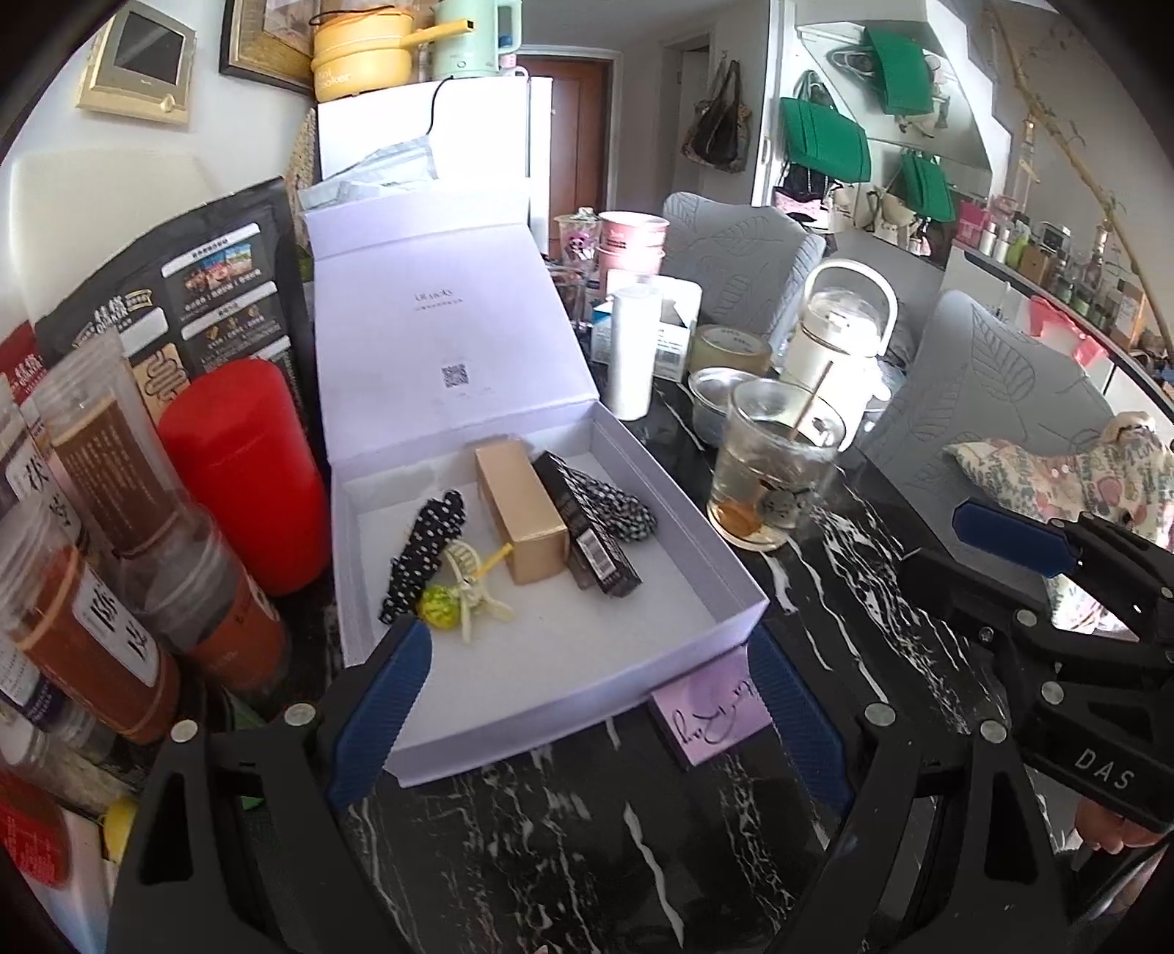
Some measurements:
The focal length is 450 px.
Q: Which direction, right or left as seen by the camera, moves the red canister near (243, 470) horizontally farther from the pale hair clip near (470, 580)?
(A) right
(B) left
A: (B)
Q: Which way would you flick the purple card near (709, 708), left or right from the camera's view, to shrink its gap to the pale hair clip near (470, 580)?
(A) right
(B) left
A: (B)
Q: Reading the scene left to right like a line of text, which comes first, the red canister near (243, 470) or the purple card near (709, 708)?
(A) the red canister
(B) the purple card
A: (A)
